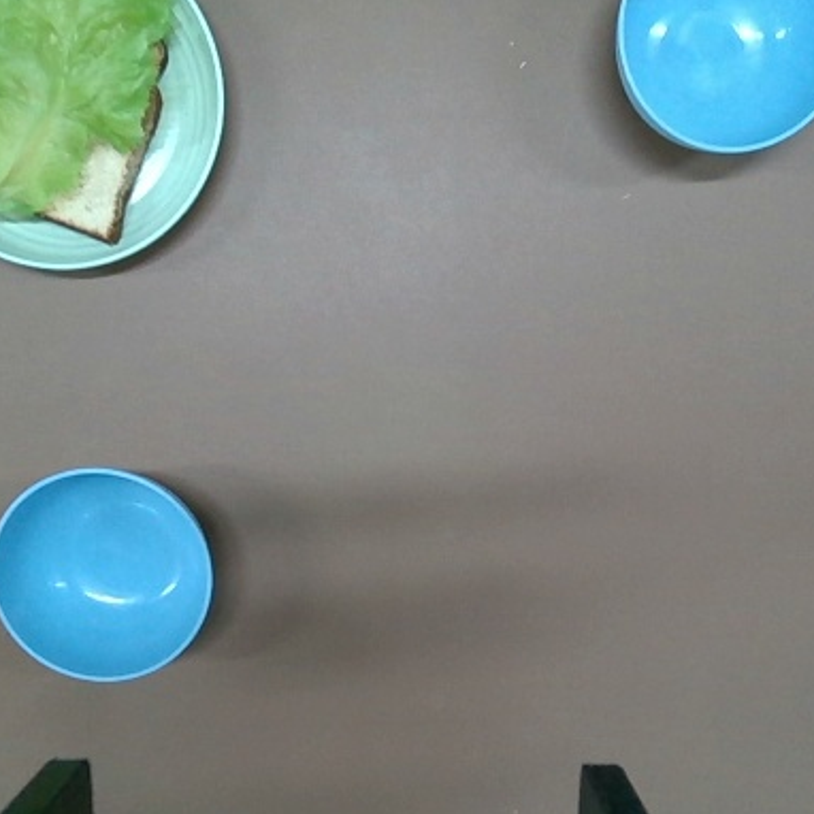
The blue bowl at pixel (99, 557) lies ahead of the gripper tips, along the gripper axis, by 37.4 cm.
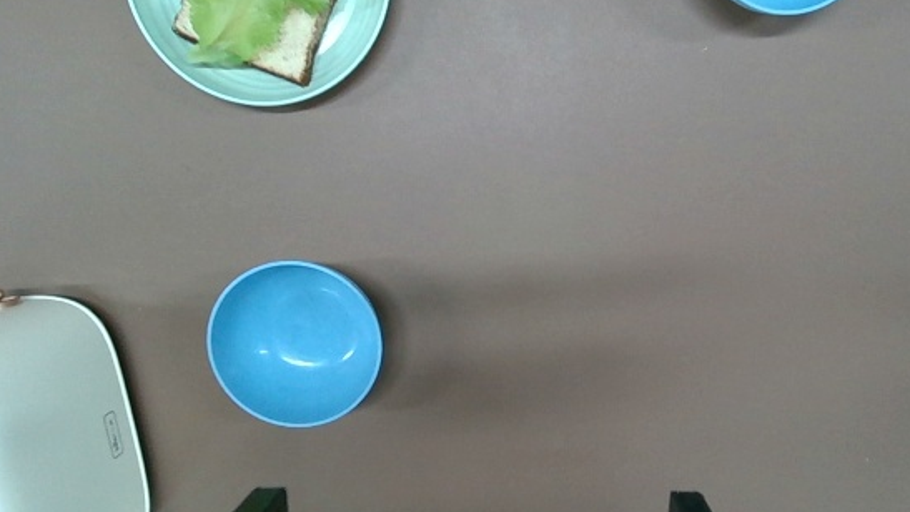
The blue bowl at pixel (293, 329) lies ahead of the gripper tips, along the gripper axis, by 37.4 cm.
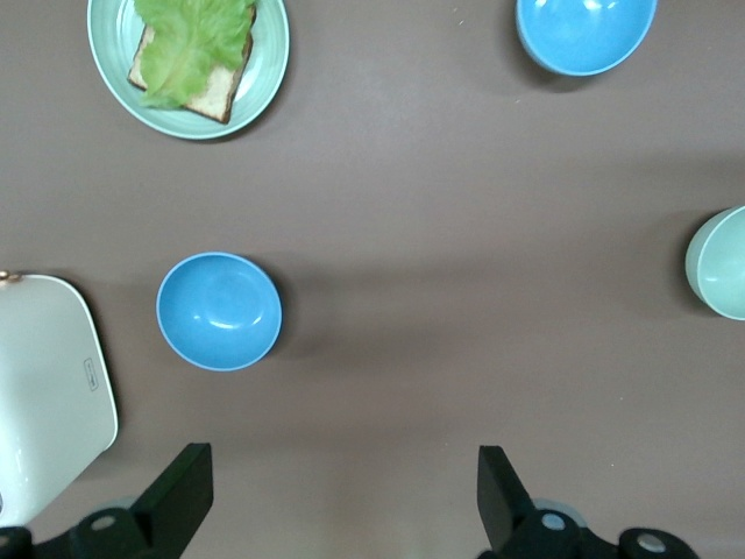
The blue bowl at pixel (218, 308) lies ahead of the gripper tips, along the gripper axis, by 36.7 cm.
